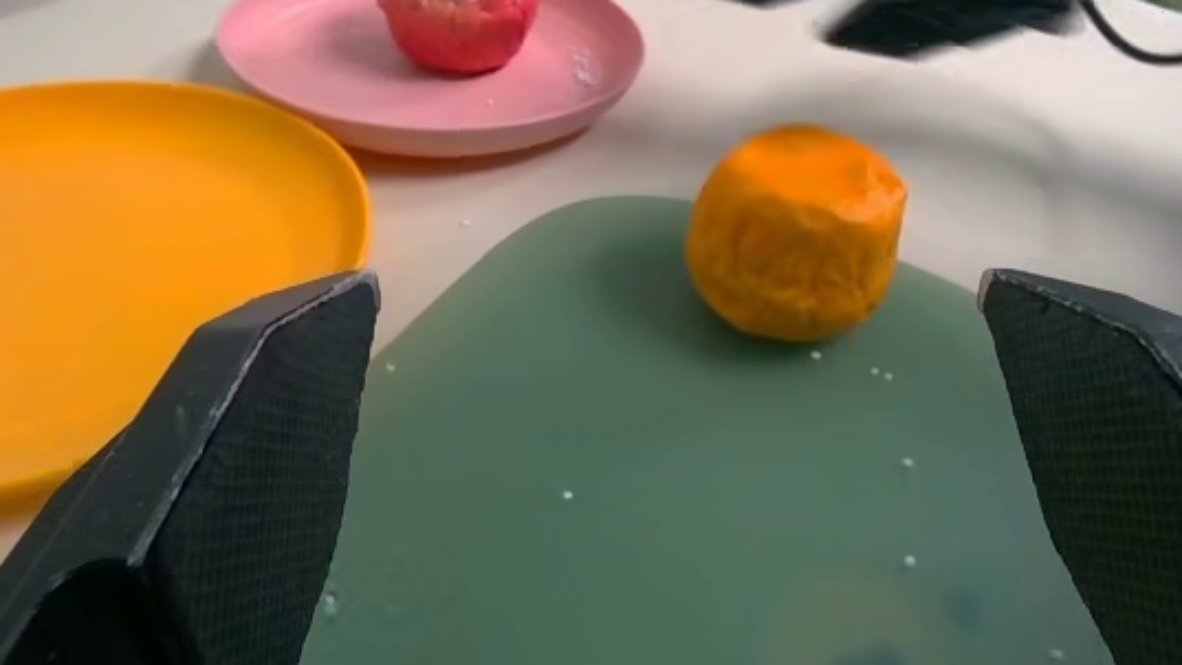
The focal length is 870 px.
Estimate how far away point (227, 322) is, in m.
0.08
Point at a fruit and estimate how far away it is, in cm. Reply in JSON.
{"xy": [800, 212], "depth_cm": 24.4}
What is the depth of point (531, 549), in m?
0.21
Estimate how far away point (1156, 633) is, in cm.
7.1
